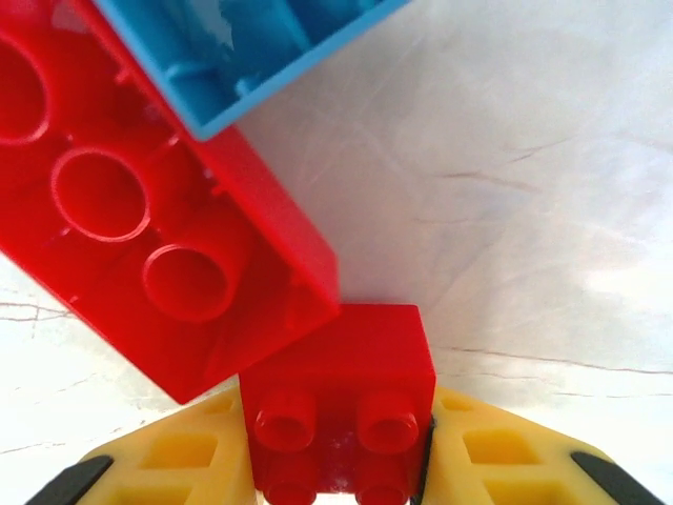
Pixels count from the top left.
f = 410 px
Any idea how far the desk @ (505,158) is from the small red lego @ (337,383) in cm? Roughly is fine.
5
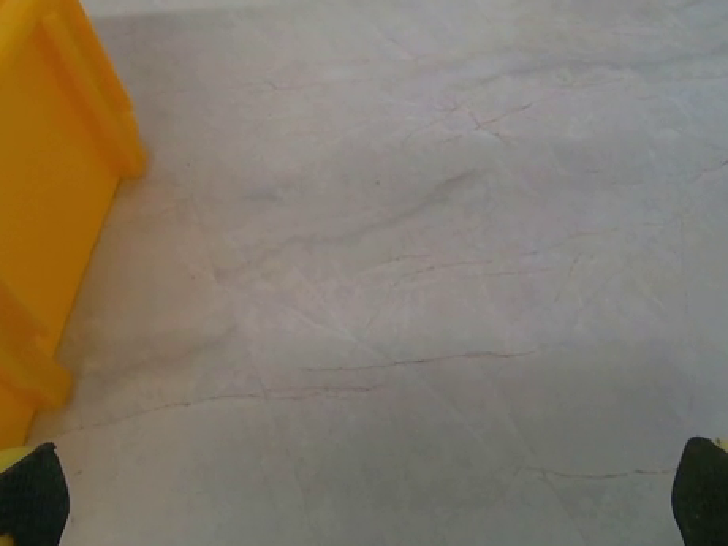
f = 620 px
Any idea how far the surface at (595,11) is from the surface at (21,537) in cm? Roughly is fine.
27
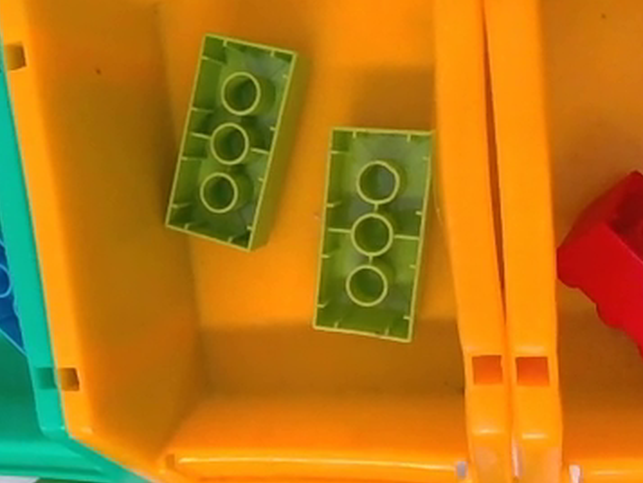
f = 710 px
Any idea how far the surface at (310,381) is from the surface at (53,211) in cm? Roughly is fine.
11
